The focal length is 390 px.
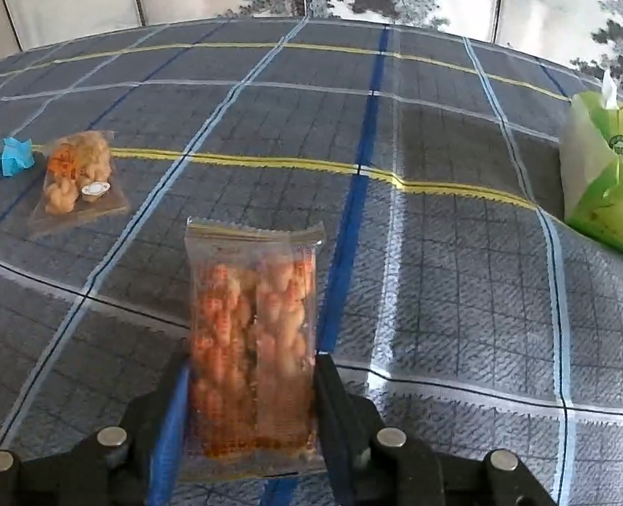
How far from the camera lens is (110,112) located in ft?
0.87

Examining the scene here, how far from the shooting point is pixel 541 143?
0.24 meters

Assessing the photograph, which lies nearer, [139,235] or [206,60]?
[139,235]

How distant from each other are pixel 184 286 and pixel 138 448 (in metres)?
0.09

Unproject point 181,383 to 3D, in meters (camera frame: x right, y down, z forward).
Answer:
(-0.033, 0.035, 0.093)

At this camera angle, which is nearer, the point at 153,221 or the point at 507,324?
the point at 507,324

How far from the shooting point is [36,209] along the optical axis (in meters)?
0.19

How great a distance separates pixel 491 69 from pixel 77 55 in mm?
522

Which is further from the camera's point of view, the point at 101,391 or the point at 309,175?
the point at 309,175

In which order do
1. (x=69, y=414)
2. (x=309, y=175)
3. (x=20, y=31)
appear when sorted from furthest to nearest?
(x=20, y=31) > (x=309, y=175) > (x=69, y=414)

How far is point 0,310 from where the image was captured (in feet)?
0.45

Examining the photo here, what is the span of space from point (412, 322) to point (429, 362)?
0.02 m

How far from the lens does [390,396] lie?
0.389 feet

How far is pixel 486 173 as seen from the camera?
8.10 inches

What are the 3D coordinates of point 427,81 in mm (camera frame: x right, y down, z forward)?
(103, -144, 295)

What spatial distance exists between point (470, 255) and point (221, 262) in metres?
0.11

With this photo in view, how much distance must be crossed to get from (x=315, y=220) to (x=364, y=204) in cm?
2.6

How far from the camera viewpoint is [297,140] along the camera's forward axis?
22.3 centimetres

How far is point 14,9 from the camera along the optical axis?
784mm

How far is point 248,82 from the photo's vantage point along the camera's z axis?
0.946ft

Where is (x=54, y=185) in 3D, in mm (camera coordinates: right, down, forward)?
(-138, -38, 173)

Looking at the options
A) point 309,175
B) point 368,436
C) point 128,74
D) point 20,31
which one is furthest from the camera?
point 20,31

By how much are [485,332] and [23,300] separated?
0.663 ft
